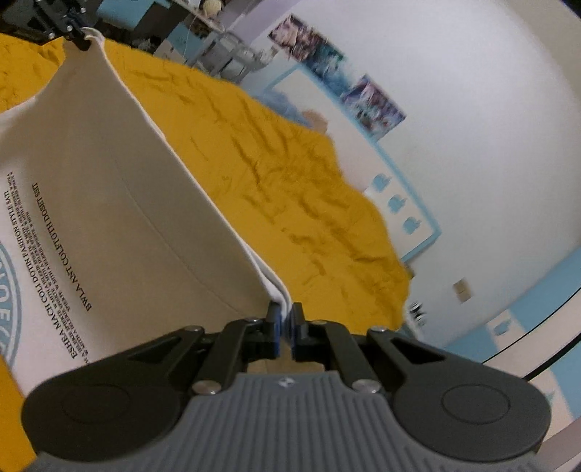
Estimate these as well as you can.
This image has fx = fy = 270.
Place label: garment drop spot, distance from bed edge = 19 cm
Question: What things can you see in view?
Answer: Black gripper, pale printed garment, yellow bed cover, white and blue headboard, pictures, wall

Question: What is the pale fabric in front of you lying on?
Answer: It is lying on a mustard-yellow bed cover.

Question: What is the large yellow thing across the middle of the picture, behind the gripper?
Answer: It is a rumpled mustard-yellow bed cover.

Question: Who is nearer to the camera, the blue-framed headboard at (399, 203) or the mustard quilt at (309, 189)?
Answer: the mustard quilt

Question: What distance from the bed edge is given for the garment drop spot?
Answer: 19 cm

